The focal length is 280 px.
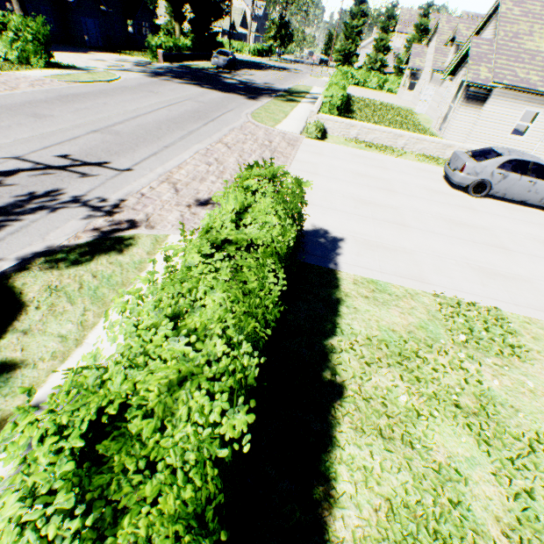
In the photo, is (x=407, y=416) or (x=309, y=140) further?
(x=309, y=140)

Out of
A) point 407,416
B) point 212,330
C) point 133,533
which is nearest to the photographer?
point 133,533

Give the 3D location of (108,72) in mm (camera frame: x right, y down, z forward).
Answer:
(-10906, -13329, 18796)

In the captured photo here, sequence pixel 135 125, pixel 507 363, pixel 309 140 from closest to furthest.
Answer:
pixel 507 363
pixel 135 125
pixel 309 140

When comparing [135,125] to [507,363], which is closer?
[507,363]

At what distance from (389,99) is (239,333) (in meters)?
39.5

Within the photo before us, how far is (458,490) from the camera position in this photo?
3088mm

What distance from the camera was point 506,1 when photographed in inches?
673

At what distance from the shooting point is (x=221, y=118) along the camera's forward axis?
46.2 feet

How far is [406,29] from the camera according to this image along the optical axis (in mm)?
60422

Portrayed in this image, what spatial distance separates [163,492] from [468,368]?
470 cm

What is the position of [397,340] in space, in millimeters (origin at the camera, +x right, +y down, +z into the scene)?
(2086, 1137, 4628)

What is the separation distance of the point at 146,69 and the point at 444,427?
2864 centimetres

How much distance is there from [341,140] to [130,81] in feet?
46.8

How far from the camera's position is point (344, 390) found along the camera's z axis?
150 inches

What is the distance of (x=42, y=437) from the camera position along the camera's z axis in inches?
58.2

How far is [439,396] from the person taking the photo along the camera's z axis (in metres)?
3.96

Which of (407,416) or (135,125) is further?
(135,125)

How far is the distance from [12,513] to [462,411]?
4.64 meters

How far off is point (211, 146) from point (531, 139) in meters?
20.1

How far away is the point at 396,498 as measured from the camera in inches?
115

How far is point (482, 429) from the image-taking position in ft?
12.0

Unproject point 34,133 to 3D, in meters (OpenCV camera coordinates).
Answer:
(-7.63, -4.45, 9.09)
